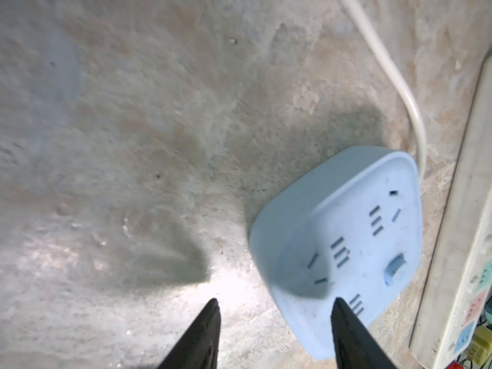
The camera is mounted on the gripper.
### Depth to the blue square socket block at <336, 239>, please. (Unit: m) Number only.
0.093

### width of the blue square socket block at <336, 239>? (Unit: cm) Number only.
9.4

